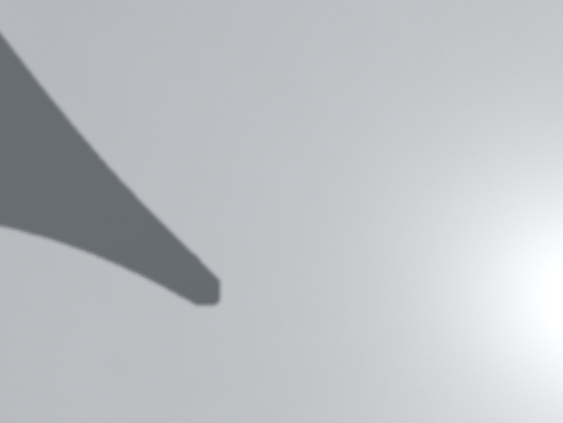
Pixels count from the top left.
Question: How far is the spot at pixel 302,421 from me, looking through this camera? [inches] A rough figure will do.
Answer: Measured from the camera, the spot at pixel 302,421 is 7 in away.

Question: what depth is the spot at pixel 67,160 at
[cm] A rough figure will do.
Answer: From the viewpoint of this photo, the spot at pixel 67,160 is 16 cm away.

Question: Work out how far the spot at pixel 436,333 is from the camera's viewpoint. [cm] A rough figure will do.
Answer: The camera sees the spot at pixel 436,333 at a depth of 18 cm.

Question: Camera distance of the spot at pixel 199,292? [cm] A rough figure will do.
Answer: In camera coordinates, the spot at pixel 199,292 has a depth of 17 cm.

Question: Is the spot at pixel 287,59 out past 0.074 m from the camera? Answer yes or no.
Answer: yes

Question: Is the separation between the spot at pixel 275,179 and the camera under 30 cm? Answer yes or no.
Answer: yes

